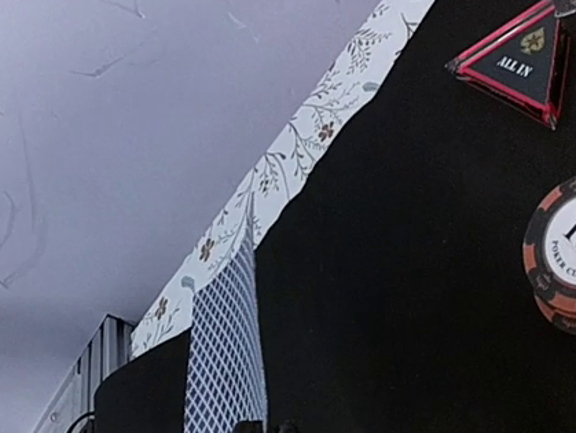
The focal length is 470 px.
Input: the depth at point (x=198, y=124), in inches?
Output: 14.9 in.
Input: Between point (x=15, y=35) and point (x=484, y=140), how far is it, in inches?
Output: 12.9 in.
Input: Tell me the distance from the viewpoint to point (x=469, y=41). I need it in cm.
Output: 20.3 cm.
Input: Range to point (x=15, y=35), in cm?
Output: 29.6 cm.
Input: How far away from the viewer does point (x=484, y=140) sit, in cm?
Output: 17.5 cm.
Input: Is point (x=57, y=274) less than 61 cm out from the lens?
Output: Yes.
